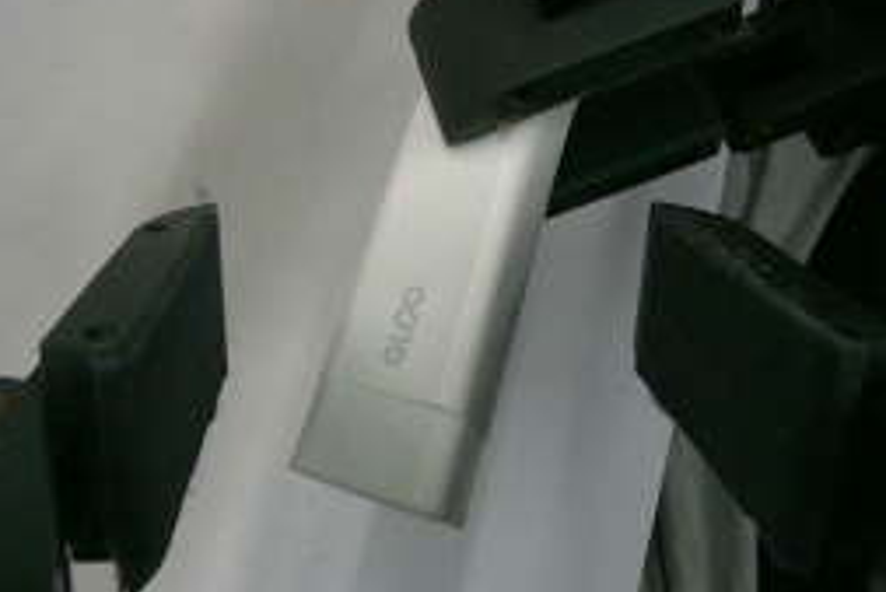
[INFO] camera depth of the white glue stick @ (443,324) (m): 0.09
[INFO] the white glue stick @ (443,324) longest visible dimension (m): 0.05
[INFO] width of the white glue stick @ (443,324) in scene (m): 0.02
